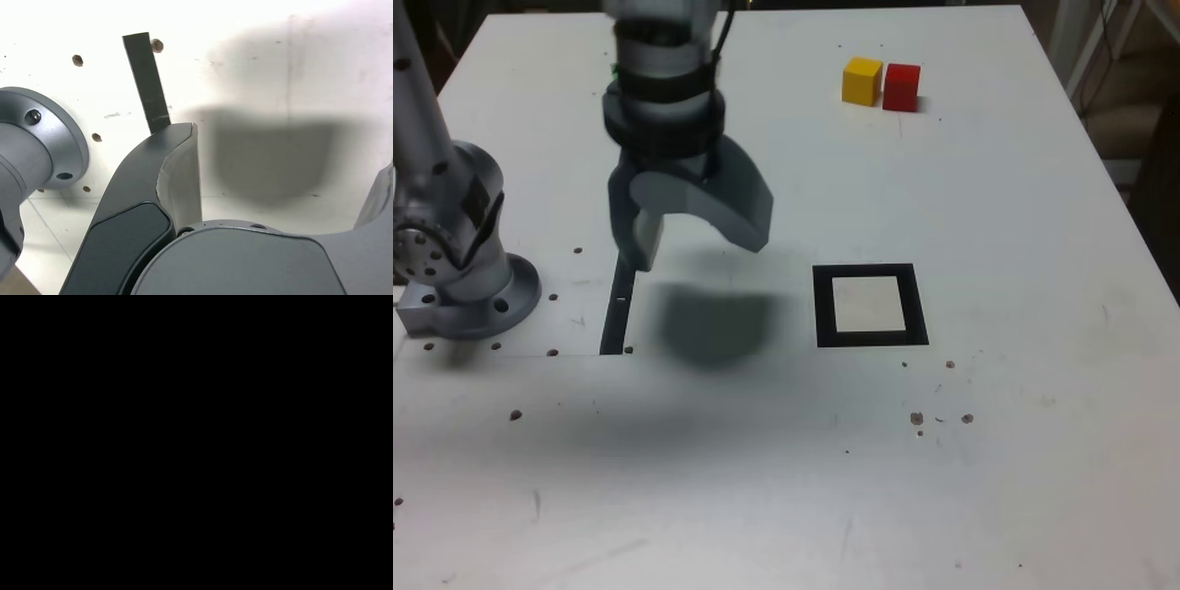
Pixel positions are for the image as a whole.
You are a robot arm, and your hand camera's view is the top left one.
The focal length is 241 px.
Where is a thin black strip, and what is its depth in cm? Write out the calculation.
Pixel: (147, 79)
Edge pixels: (136, 85), (160, 79)
Apparent size = √((160 − 136)² + (85 − 79)²) = 25 px
Physical size ≈ 1.9 cm
Distance = focal length × physical size ÷ apparent size = 241 × 1.9 ÷ 25 = 18.3 cm
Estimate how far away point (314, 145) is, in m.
0.187
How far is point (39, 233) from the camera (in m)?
0.311
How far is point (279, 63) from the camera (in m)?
0.160
